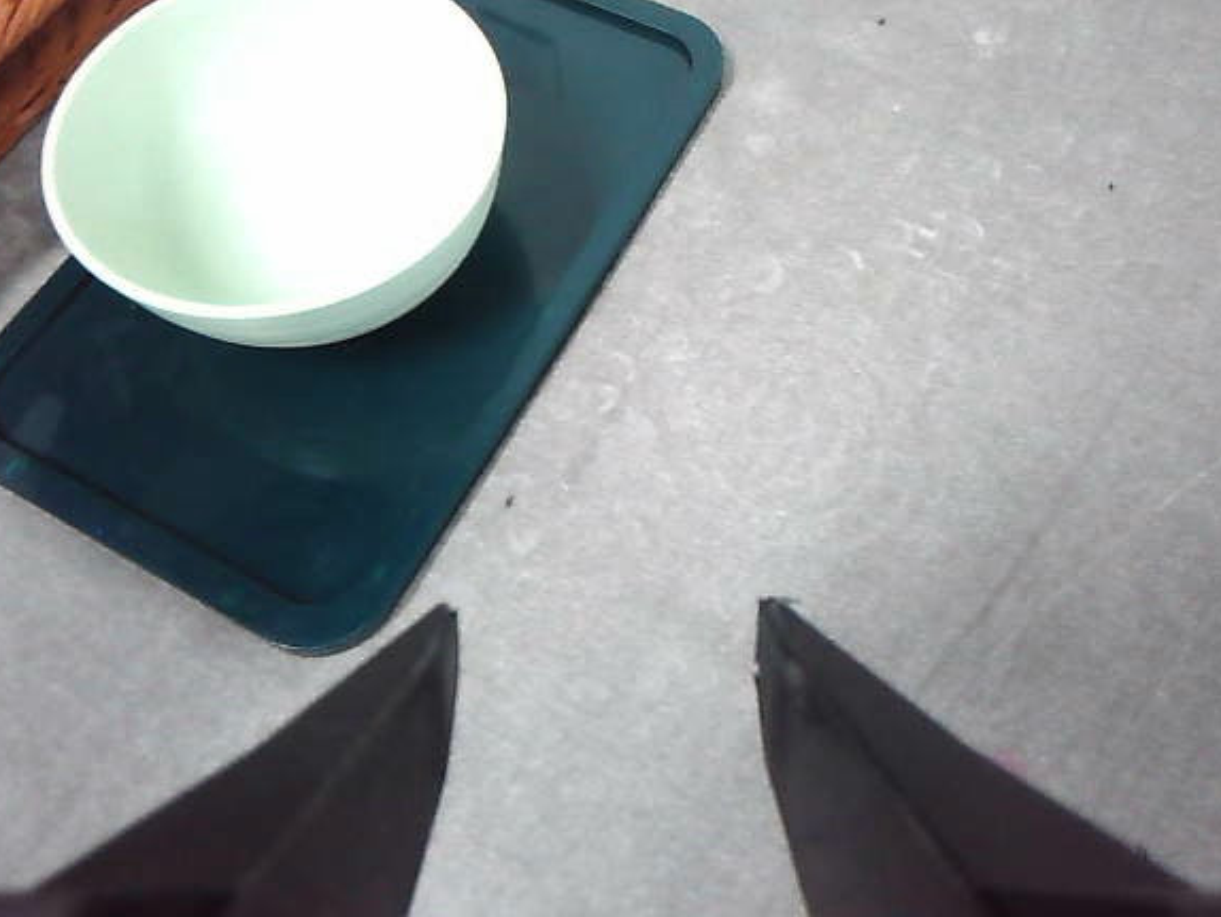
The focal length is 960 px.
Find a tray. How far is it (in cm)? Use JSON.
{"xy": [283, 481], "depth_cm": 29.7}
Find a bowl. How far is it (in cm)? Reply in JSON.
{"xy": [271, 156], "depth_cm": 33.2}
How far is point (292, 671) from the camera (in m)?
0.275
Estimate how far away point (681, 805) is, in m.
0.258
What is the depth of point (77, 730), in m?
0.269
